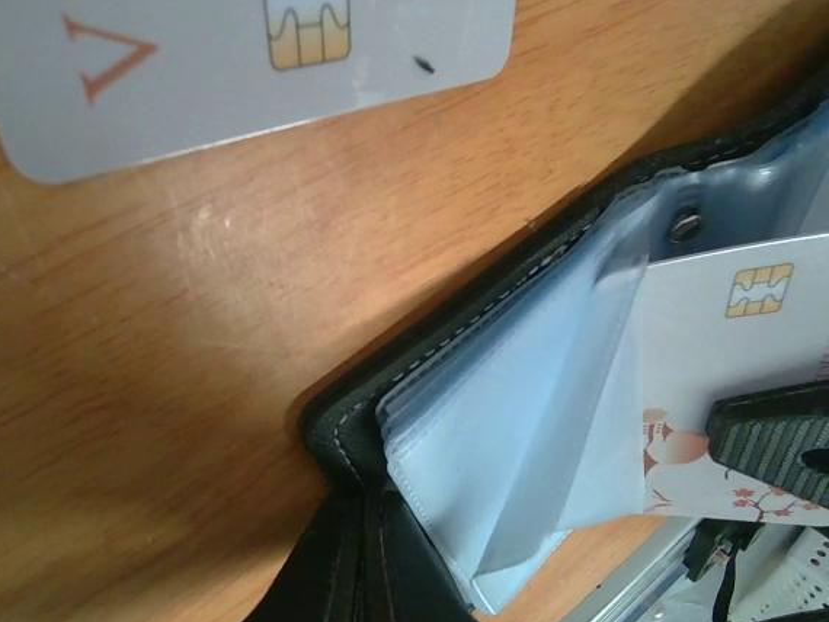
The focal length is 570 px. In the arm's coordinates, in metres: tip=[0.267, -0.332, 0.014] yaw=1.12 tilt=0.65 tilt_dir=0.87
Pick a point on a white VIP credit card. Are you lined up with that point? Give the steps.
White VIP credit card: at (103, 73)
Spot straight below the gripper: (350, 506)
Gap right in the picture ≈ -0.023 m
Gap up in the picture ≈ 0.073 m
Picture right, in the arm's axes = (cos(yaw), sin(yaw)) = (cos(1.12), sin(1.12)) = (0.436, 0.900)
Picture up, in the arm's axes = (-sin(yaw), cos(yaw)) = (-0.900, 0.436)
Move = gap right × picture right + gap up × picture up = -0.023 × (0.436, 0.900) + 0.073 × (-0.900, 0.436) = (-0.076, 0.011) m
New position = tip + move = (0.267, -0.332) + (-0.076, 0.011) = (0.191, -0.321) m
Length of the move = √((-0.076)² + 0.011²) = 0.077 m
Lined up (within 0.02 m)? 0.077 ≥ 0.02, so no
